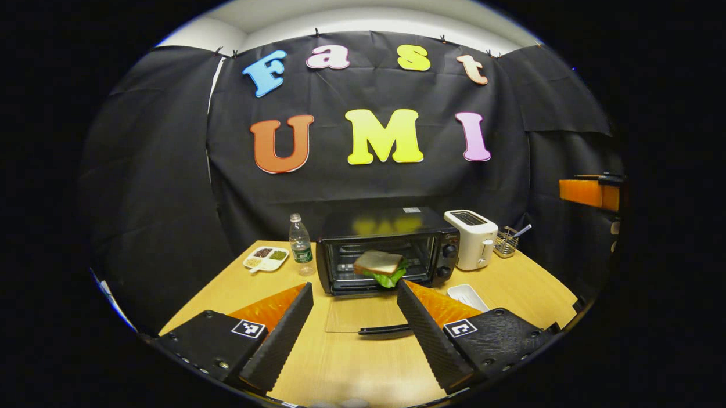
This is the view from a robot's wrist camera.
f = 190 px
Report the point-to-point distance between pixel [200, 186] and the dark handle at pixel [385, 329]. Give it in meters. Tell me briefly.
Straight line: 0.959 m.
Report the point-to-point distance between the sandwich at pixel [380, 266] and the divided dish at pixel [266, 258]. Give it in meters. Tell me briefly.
Straight line: 0.404 m.
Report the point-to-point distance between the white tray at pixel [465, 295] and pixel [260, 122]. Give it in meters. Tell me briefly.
Straight line: 1.073 m.
